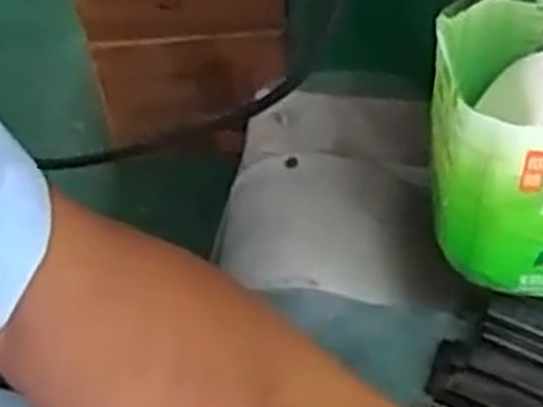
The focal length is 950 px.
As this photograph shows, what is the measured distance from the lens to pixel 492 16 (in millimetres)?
353

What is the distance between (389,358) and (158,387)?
4.24 inches

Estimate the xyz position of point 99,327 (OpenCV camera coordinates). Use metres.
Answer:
(-0.063, 0.045, 0.355)

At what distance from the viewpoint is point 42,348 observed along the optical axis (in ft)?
1.200

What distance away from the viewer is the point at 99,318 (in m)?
0.355

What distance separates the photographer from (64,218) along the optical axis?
0.385 meters

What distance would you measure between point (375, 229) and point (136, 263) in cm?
12.2

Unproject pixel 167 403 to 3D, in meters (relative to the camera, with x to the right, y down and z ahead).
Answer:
(-0.037, 0.071, 0.346)

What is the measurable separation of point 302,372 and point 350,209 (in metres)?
0.120

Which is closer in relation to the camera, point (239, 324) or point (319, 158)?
point (239, 324)

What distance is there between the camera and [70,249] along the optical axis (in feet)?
1.222

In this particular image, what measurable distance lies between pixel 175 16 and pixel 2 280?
0.794 meters

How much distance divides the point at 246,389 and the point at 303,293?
90mm

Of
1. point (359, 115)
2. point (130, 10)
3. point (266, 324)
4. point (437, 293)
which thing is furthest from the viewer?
point (130, 10)

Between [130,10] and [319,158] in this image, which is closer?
[319,158]

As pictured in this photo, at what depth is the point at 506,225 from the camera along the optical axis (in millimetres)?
338

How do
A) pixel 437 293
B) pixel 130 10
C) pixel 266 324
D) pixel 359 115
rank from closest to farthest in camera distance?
pixel 266 324 → pixel 437 293 → pixel 359 115 → pixel 130 10

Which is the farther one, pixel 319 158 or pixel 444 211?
pixel 319 158

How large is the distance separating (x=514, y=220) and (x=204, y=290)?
0.390 ft

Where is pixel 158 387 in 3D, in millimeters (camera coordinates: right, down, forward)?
(-40, 66, 348)

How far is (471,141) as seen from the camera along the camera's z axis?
1.045 ft

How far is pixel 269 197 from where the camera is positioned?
17.80 inches

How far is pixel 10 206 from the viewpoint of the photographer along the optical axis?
0.361 meters
